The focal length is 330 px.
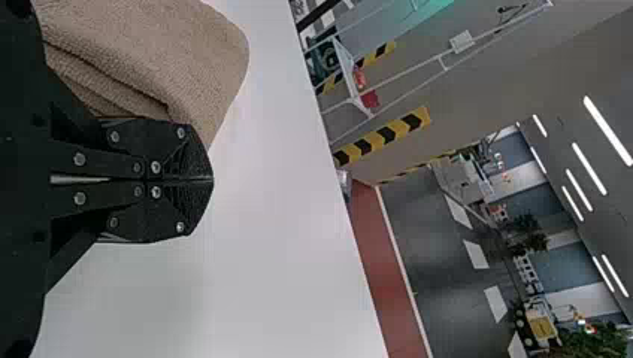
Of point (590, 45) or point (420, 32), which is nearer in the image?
point (590, 45)

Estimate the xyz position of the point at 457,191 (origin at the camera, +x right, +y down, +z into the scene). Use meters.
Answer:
(3.225, 0.333, 7.657)

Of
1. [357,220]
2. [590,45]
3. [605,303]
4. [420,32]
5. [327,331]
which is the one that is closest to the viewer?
[327,331]

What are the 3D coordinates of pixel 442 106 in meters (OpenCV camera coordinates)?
(0.778, -0.456, 2.075)

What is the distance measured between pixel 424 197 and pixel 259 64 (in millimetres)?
4867

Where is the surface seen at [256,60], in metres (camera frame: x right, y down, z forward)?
(-0.093, -0.167, 0.459)

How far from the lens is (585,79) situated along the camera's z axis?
214.4cm

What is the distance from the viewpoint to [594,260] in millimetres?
10810

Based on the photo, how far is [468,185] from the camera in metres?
7.969

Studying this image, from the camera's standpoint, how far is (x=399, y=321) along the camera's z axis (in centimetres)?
255.3

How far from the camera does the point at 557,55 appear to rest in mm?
1842

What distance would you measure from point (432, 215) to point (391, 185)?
142.8cm

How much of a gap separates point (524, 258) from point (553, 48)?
42.572ft

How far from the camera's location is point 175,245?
0.238 metres

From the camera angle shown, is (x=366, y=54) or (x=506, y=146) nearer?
(x=366, y=54)

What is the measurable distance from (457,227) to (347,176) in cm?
474.2

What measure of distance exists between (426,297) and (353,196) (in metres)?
1.351

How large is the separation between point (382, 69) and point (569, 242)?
13.136 metres

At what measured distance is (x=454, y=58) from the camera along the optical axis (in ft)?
6.776

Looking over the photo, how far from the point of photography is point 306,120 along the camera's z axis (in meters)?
0.501

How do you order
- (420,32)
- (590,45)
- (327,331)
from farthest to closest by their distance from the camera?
1. (420,32)
2. (590,45)
3. (327,331)

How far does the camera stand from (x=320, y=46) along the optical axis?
108.74 inches

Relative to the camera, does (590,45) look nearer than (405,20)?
Yes
